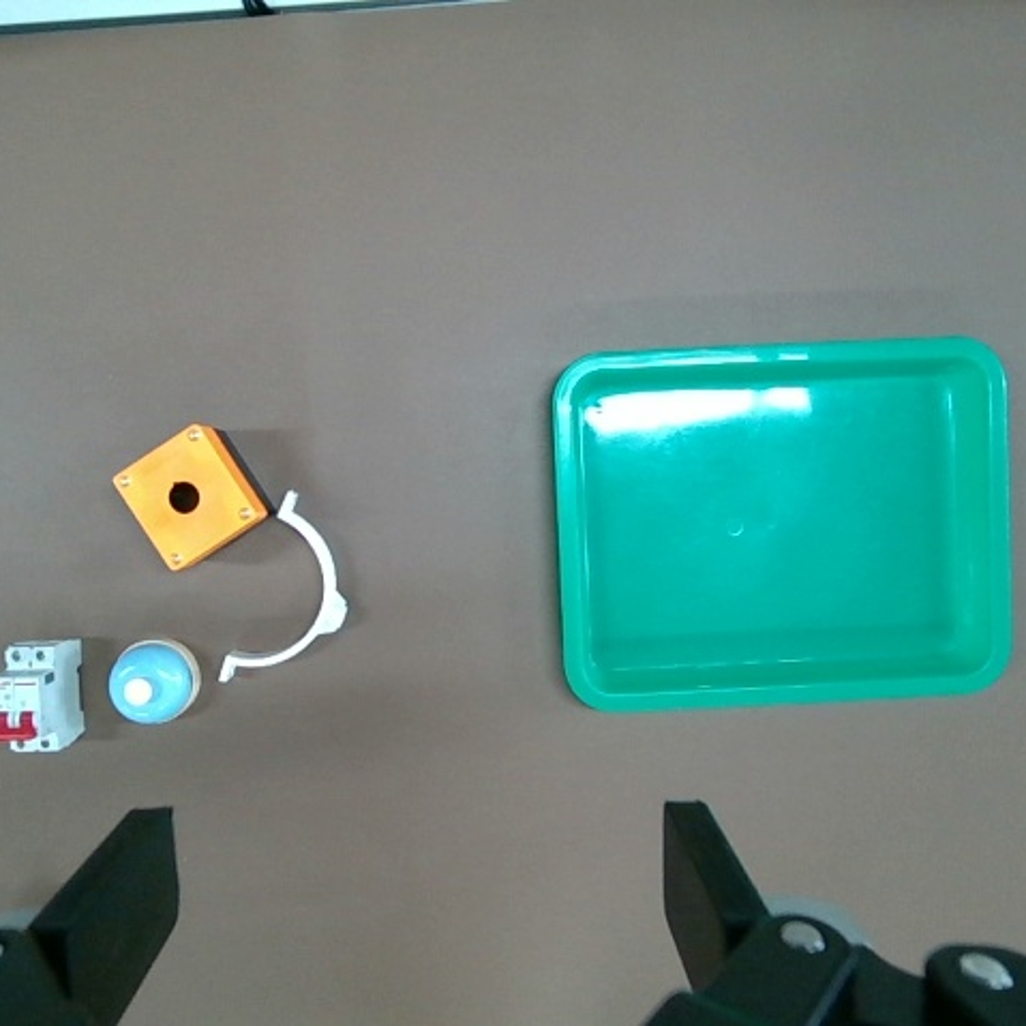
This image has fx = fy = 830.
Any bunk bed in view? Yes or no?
No.

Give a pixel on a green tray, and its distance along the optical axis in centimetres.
column 785, row 521, 63.3 cm

